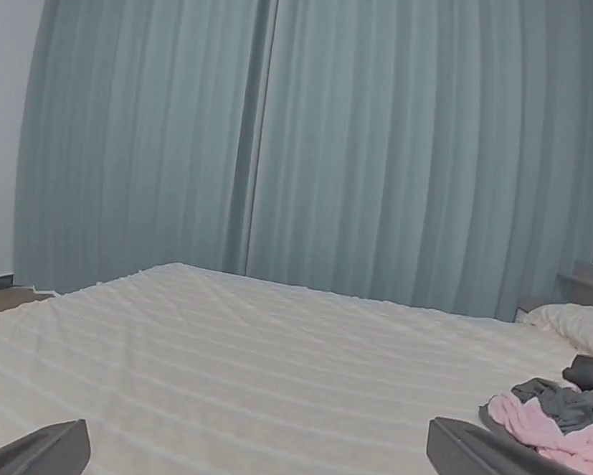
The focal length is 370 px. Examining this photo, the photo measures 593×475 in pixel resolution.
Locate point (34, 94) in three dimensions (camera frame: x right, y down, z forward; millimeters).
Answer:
(-1633, -924, 1922)

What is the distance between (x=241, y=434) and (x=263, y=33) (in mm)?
1771

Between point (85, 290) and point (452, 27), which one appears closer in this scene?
point (85, 290)

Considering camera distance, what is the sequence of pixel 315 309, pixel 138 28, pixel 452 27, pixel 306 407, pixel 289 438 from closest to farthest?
pixel 289 438 → pixel 306 407 → pixel 315 309 → pixel 452 27 → pixel 138 28

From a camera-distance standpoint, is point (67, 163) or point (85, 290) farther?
point (67, 163)

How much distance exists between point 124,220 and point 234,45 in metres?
1.077

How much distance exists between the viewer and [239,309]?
3.637 ft

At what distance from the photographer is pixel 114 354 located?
669mm

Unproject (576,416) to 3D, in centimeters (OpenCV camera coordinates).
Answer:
(48.2, 29.6, 51.6)

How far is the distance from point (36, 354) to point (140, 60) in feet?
5.677

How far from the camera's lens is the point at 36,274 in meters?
1.989

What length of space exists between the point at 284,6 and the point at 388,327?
61.47 inches

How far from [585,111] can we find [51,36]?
3.042 m

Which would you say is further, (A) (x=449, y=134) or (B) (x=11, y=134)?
(B) (x=11, y=134)

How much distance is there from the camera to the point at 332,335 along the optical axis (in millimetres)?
994

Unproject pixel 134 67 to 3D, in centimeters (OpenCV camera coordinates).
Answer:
(-86.3, -93.7, 180.6)

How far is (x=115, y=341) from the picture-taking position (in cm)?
73.4

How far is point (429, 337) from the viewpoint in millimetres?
1072

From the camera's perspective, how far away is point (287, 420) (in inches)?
22.23

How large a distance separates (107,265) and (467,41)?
7.098 ft

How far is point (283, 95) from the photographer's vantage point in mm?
1708

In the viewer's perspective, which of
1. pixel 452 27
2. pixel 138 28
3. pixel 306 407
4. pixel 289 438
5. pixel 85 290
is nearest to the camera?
pixel 289 438

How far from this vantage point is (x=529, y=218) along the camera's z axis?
163.3cm
